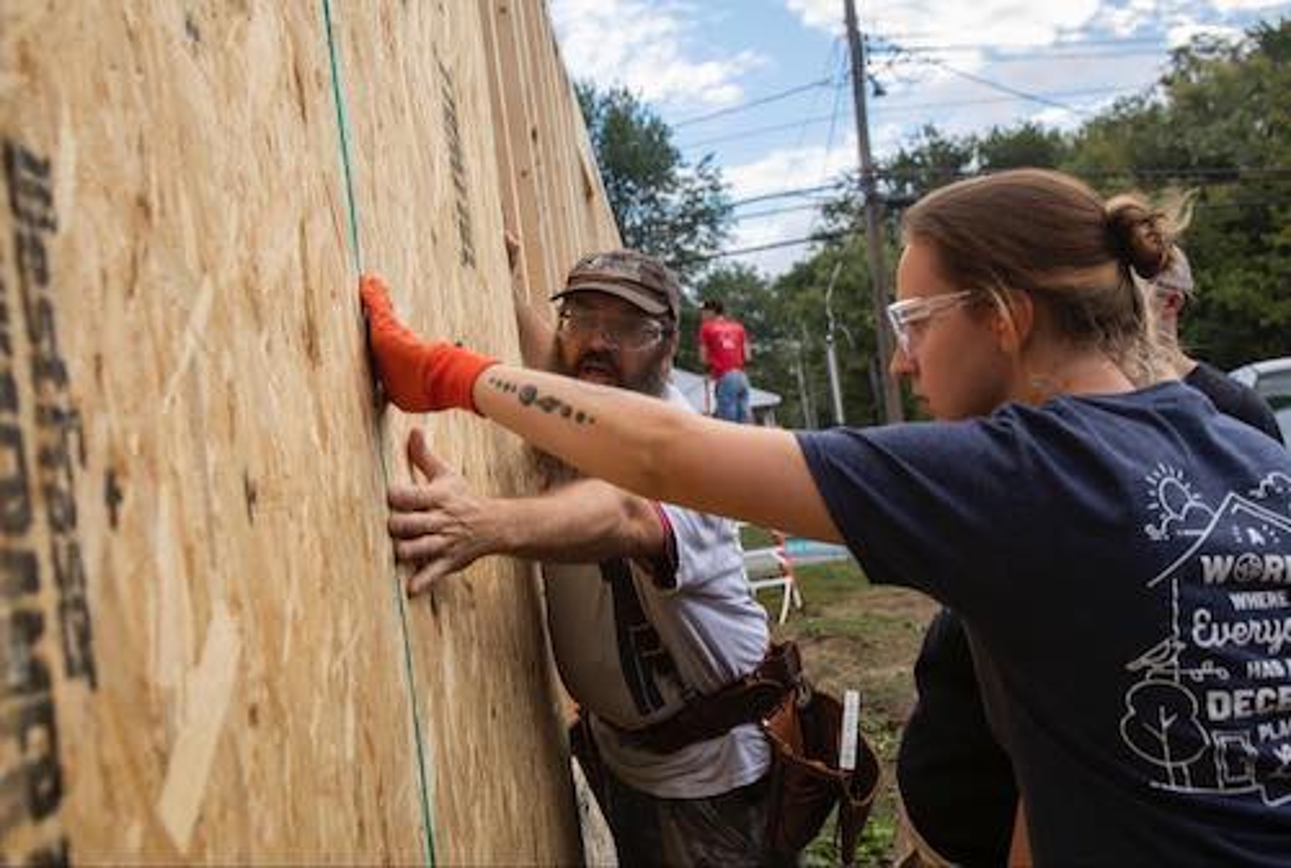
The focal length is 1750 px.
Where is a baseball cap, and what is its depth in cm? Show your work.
Pixel: (628, 280)
Edge pixels: (571, 269), (680, 293)
Size in the image = sqrt((680 - 571)^2 + (293 - 269)^2) = 112 px
True size ≈ 16.4 cm
Distance from the camera = focal length * true size / size in the image = 1750 * 16.4 / 112 = 256.2 cm
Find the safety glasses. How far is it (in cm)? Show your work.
Pixel: (920, 313)
Edge pixels: (892, 329), (972, 290)
Size in the image = sqrt((972 - 892)^2 + (329 - 290)^2) = 89 px
True size ≈ 10.2 cm
Distance from the camera = focal length * true size / size in the image = 1750 * 10.2 / 89 = 200.6 cm
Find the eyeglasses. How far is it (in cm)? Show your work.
Pixel: (613, 329)
Edge pixels: (559, 321), (670, 334)
Size in the image = sqrt((670 - 559)^2 + (334 - 321)^2) = 112 px
True size ≈ 16.5 cm
Distance from the camera = focal length * true size / size in the image = 1750 * 16.5 / 112 = 257.8 cm
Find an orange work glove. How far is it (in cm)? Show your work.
Pixel: (416, 360)
Edge pixels: (360, 295), (473, 409)
Size in the image = sqrt((473 - 360)^2 + (409 - 295)^2) = 161 px
True size ≈ 17.3 cm
Distance from the camera = focal length * true size / size in the image = 1750 * 17.3 / 161 = 188.0 cm
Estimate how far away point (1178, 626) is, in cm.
177.9
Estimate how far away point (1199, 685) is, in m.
1.795
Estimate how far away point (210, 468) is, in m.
1.492
